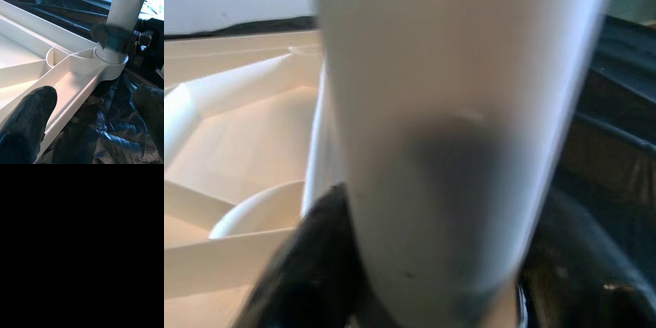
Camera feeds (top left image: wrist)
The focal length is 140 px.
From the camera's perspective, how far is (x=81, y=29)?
0.282 m

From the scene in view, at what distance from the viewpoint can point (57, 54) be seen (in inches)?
7.98

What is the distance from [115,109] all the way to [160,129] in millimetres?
111

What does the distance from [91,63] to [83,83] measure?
0.100ft

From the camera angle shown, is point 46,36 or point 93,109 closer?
point 93,109

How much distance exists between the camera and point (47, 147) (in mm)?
138

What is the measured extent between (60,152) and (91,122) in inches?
1.88

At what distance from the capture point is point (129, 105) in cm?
18.6

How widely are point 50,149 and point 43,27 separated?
19.9cm

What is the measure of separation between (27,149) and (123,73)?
19.3 centimetres

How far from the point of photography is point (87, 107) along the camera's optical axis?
0.177 metres

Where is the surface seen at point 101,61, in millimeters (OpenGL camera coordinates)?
(27, 28, -193)

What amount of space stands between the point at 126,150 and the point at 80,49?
0.523ft

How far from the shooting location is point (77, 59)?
19.5 centimetres

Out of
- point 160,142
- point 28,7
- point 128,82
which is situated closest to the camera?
point 160,142

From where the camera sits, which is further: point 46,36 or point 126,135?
point 46,36

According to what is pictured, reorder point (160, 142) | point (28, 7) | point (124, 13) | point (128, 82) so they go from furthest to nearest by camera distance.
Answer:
point (28, 7), point (128, 82), point (124, 13), point (160, 142)

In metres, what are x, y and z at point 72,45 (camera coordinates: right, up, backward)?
(-0.015, 0.061, -0.233)

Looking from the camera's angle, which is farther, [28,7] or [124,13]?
[28,7]

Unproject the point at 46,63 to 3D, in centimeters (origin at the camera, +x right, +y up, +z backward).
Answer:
(-4.7, 2.4, -18.4)

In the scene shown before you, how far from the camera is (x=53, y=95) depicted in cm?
9.6

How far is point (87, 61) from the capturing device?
7.69 inches

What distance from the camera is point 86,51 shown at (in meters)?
0.198
